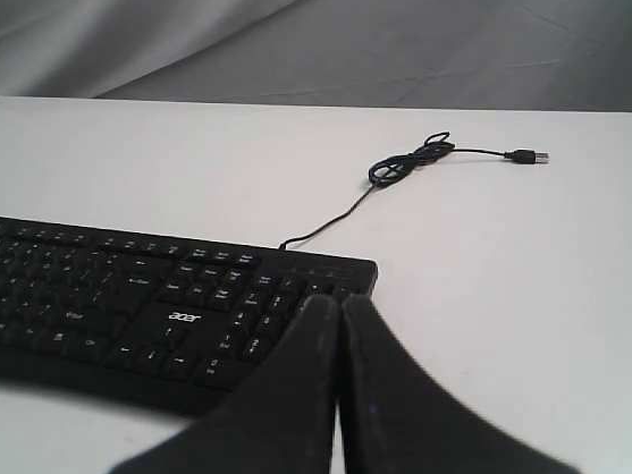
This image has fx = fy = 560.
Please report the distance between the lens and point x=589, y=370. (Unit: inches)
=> 13.3
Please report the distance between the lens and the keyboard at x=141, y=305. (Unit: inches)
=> 15.2
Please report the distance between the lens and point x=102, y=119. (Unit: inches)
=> 28.4
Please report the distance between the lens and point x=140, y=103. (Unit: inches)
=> 30.0
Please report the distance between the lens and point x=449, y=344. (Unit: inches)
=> 14.3
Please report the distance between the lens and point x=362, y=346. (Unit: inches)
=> 3.6
